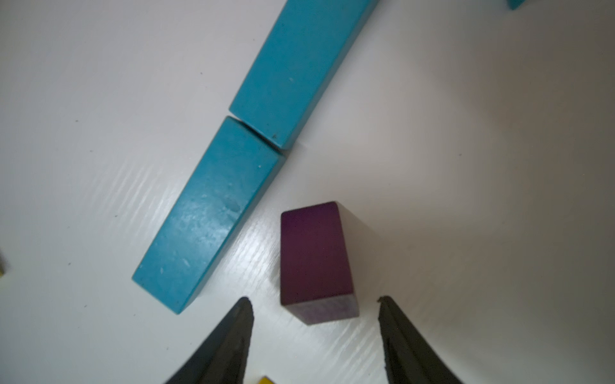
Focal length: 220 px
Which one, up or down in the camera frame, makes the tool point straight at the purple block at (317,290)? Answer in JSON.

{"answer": "up"}

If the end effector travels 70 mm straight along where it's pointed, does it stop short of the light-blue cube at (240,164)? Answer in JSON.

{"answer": false}

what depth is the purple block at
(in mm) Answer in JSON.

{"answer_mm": 84}

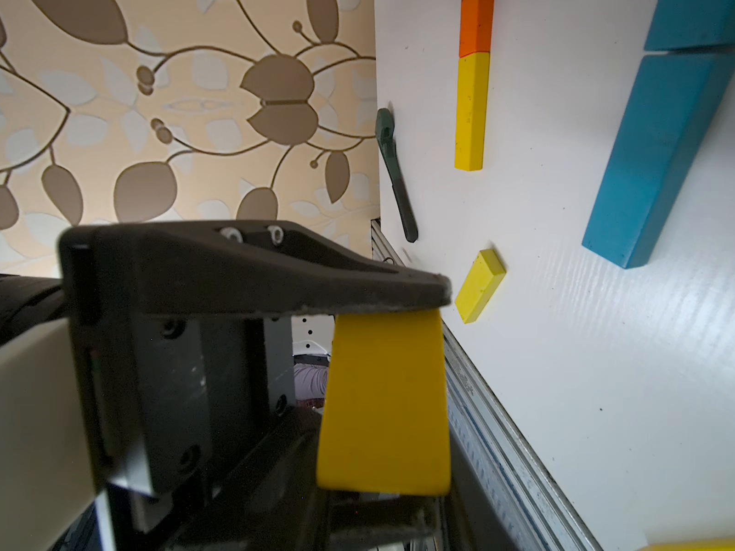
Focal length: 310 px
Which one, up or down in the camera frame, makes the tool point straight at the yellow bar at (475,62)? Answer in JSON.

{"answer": "up"}

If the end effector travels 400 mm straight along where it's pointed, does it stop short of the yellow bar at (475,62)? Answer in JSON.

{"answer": false}

